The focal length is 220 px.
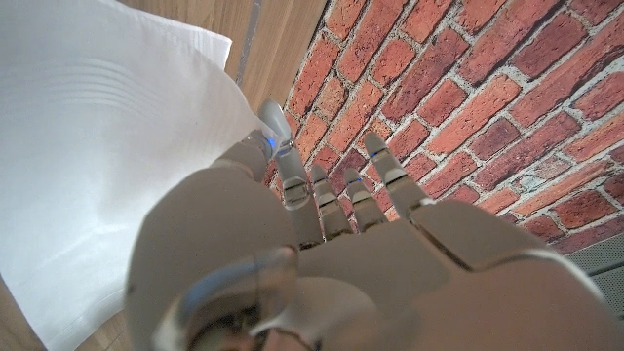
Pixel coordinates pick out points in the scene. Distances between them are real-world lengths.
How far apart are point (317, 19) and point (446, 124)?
353 millimetres

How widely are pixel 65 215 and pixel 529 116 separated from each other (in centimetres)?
71.0

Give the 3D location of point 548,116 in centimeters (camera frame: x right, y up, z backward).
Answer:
(47.2, 11.6, -42.4)

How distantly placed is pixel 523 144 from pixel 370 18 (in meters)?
0.406

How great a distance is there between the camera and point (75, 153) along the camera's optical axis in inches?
6.28

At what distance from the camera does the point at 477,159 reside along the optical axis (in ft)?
1.657

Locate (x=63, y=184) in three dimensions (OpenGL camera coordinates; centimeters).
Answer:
(-18.6, -0.3, -16.5)

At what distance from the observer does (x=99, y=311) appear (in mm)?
320

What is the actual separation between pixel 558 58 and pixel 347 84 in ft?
1.215

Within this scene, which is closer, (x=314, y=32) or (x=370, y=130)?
(x=314, y=32)

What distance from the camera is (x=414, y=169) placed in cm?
56.2

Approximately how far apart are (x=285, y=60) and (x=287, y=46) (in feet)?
0.112

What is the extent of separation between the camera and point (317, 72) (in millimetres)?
527

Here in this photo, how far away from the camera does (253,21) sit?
0.875 feet

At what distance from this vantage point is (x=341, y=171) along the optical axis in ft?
2.097

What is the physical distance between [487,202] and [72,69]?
29.32 inches

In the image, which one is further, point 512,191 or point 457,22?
point 512,191

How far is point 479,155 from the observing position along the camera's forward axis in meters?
0.498

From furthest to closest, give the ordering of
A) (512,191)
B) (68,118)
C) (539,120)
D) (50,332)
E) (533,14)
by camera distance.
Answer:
1. (512,191)
2. (539,120)
3. (533,14)
4. (50,332)
5. (68,118)

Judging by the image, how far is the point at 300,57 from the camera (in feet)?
1.643

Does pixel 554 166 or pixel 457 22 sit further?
pixel 554 166

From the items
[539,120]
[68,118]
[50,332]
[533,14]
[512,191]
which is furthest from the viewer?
[512,191]

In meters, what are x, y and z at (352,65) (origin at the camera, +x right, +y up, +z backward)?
(0.103, 0.241, -0.493)
